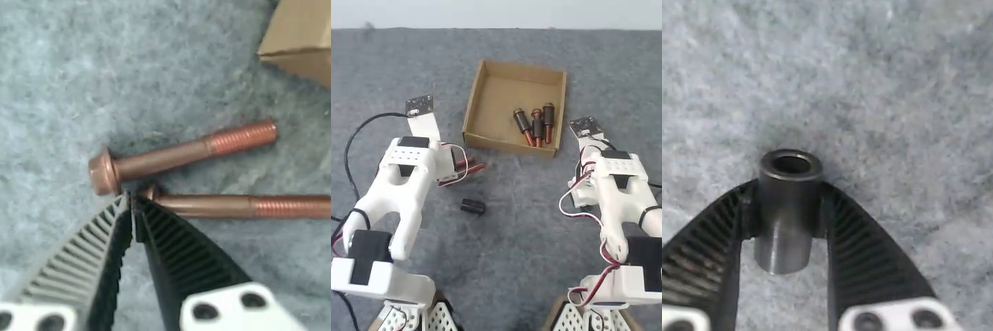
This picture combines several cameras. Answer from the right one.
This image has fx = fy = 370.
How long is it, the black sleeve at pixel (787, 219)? 4 cm
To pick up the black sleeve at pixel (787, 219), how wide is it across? 2 cm
